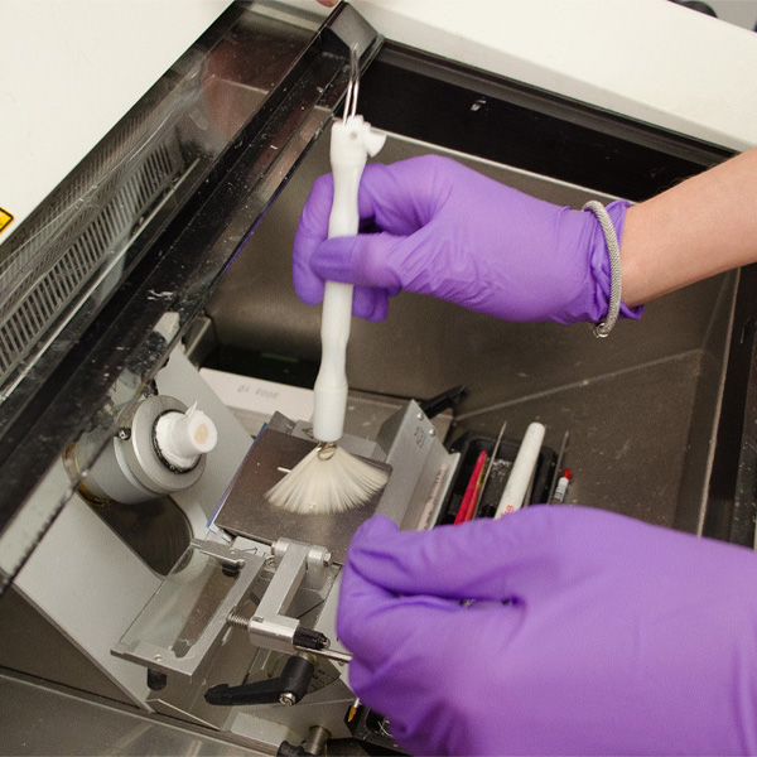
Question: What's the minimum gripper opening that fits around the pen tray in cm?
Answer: 6.9

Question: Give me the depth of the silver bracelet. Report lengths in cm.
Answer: 55.3

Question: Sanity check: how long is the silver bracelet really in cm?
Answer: 7.0

